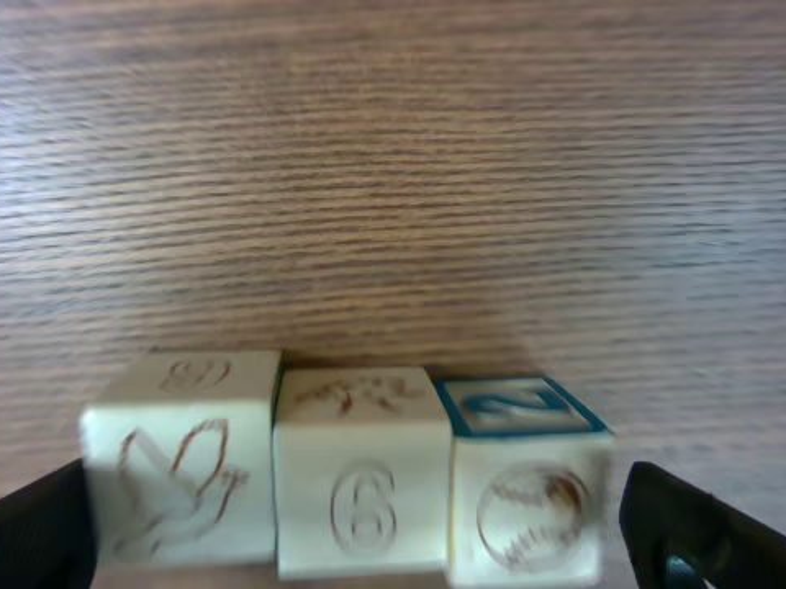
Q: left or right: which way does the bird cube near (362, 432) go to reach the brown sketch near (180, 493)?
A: left
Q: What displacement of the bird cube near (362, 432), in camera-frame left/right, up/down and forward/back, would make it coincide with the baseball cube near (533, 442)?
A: right: 0.029 m, down: 0.002 m, forward: 0.002 m
